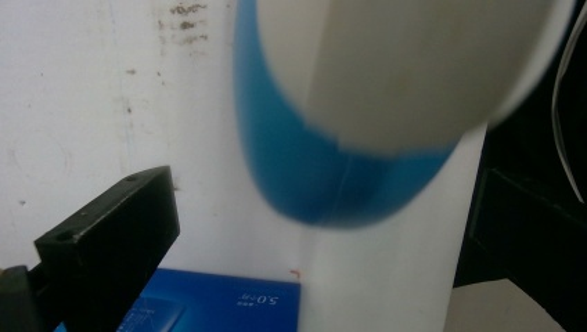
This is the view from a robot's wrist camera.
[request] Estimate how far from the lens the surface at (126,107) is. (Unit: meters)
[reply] 0.254 meters
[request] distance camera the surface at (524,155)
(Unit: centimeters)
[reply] 33.7 centimeters
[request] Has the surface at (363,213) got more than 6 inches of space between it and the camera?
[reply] yes
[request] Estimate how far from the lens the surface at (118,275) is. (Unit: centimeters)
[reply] 6.8 centimeters
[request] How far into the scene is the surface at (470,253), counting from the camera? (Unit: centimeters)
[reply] 37.1 centimeters
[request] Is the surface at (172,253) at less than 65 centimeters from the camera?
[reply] yes
